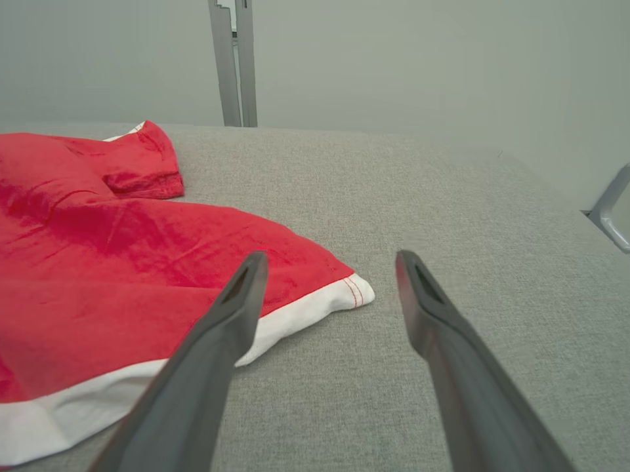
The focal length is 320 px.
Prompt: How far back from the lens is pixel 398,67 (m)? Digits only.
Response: 0.67

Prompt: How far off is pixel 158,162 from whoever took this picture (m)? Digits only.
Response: 0.30

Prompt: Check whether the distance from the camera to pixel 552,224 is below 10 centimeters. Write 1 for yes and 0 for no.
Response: 0

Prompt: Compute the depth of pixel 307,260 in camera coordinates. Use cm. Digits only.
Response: 22

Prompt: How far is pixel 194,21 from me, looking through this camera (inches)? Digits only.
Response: 24

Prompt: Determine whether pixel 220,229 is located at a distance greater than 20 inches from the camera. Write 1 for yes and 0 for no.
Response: 0

